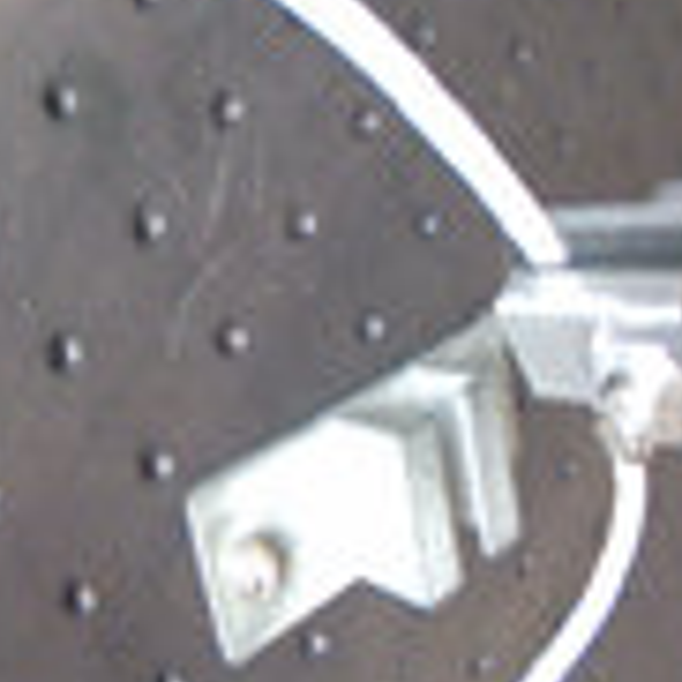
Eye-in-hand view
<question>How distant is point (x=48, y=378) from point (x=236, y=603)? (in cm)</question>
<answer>5.4 centimetres</answer>
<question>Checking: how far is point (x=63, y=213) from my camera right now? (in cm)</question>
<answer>14.5 centimetres</answer>
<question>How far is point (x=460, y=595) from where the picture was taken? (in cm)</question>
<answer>20.7 centimetres</answer>
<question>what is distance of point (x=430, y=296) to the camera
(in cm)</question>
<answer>19.7 centimetres</answer>
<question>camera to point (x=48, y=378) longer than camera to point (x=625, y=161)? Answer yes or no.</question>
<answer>no</answer>
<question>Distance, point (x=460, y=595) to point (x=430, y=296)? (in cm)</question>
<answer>6.1 centimetres</answer>
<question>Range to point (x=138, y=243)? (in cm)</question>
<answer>15.4 centimetres</answer>
